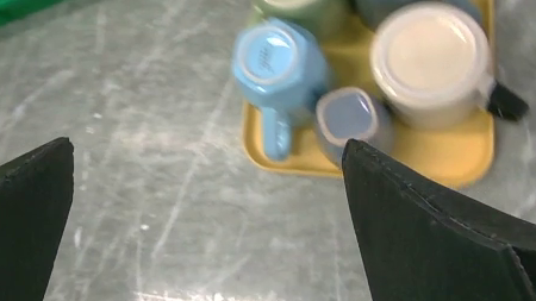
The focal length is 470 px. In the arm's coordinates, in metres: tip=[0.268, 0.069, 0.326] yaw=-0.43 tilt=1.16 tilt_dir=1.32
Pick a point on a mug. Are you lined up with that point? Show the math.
Mug: pixel (280, 68)
Spot straight below the gripper: (351, 190)
Offset right in the image ~ -0.032 m
Offset up in the image ~ 0.089 m
Image right, in the arm's axes = (cos(yaw), sin(yaw)) = (cos(-0.43), sin(-0.43)) = (0.909, -0.417)
Image up, in the arm's axes = (-sin(yaw), cos(yaw)) = (0.417, 0.909)
Move = offset right * image right + offset up * image up = -0.032 * (0.909, -0.417) + 0.089 * (0.417, 0.909) = (0.008, 0.094) m
New position = tip + move = (0.268, 0.069) + (0.008, 0.094) = (0.276, 0.163) m
Distance to move = sqrt(0.008**2 + 0.094**2) = 0.094 m
Lined up (within 0.02 m)? 0.094 >= 0.02, so no
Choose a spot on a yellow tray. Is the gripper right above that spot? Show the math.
Yellow tray: pixel (455, 155)
Spot straight below the gripper: (351, 190)
Offset right in the image ~ 0.090 m
Offset up in the image ~ 0.028 m
Image right, in the arm's axes = (cos(yaw), sin(yaw)) = (cos(-0.43), sin(-0.43)) = (0.909, -0.417)
Image up, in the arm's axes = (-sin(yaw), cos(yaw)) = (0.417, 0.909)
Move = offset right * image right + offset up * image up = 0.090 * (0.909, -0.417) + 0.028 * (0.417, 0.909) = (0.093, -0.012) m
New position = tip + move = (0.268, 0.069) + (0.093, -0.012) = (0.361, 0.057) m
Distance to move = sqrt(0.093**2 + (-0.012)**2) = 0.094 m
Lined up (within 0.02 m)? 0.094 >= 0.02, so no
